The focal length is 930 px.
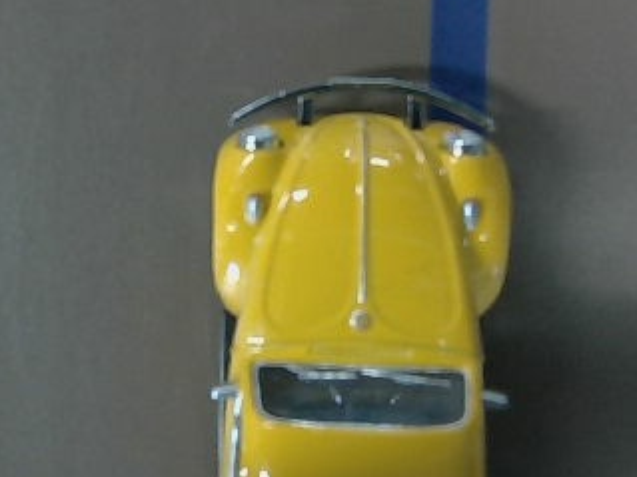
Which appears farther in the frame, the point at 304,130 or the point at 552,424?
the point at 552,424

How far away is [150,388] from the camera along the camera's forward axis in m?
0.169

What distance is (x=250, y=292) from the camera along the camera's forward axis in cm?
13.8

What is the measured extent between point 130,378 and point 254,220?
0.045 meters

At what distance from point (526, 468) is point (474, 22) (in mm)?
82

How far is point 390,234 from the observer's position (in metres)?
0.137

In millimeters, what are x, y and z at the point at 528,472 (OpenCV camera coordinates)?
(39, 43, 174)

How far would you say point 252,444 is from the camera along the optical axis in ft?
0.427

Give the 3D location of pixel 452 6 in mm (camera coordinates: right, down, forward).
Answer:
(23, -41, 163)

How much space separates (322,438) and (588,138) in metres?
0.076

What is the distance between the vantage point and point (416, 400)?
0.431 ft

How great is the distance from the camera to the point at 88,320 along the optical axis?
0.549 feet

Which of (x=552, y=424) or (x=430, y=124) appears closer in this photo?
(x=430, y=124)

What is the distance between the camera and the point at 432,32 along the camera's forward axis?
0.163 m

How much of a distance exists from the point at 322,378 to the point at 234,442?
0.016 m

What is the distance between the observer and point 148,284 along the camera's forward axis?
167 millimetres

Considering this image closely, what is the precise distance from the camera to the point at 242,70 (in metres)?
0.163

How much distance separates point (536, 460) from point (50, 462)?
0.294 ft

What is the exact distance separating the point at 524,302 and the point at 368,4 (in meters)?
0.060

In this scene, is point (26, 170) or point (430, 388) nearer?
point (430, 388)

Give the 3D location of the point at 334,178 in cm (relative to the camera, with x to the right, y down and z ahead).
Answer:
(0.2, -0.9, 14.0)
